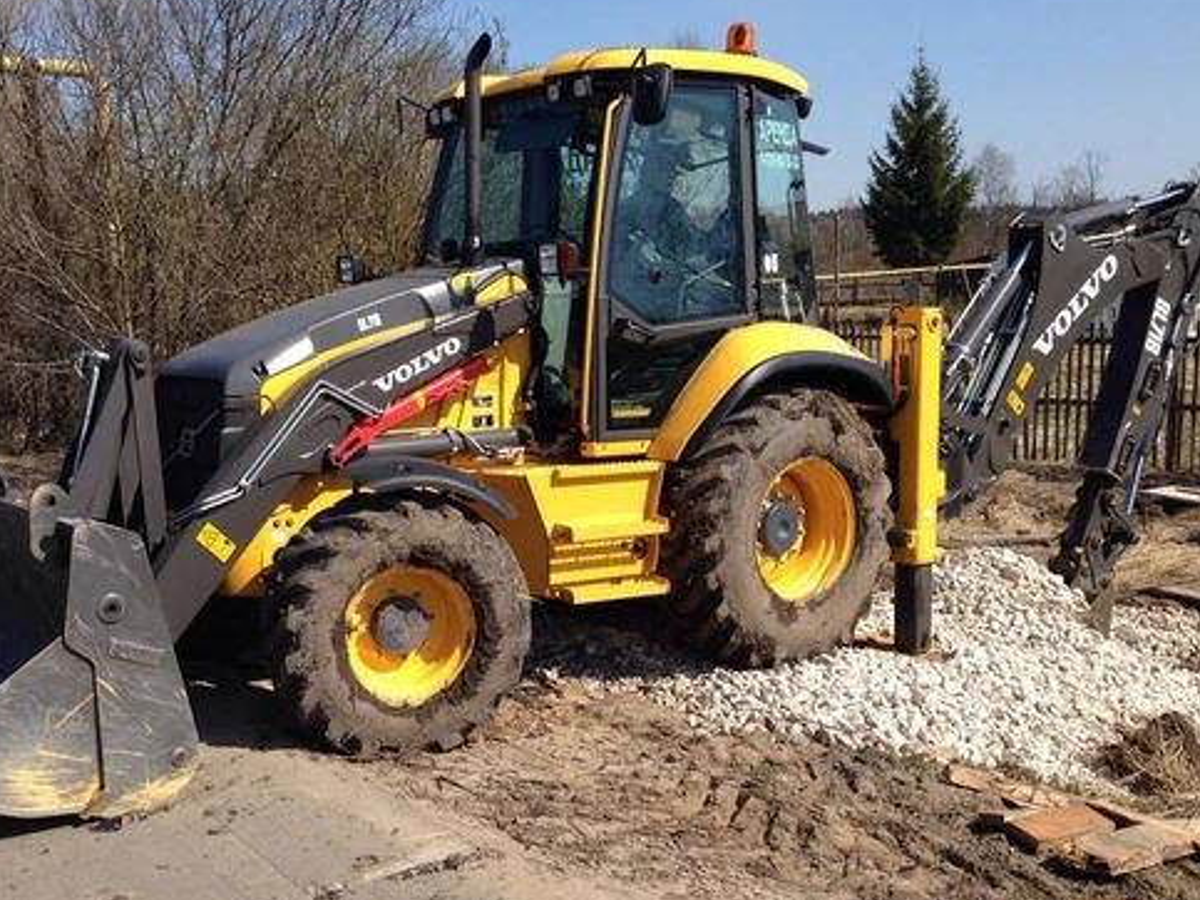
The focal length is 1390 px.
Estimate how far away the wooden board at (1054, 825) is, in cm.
465.2
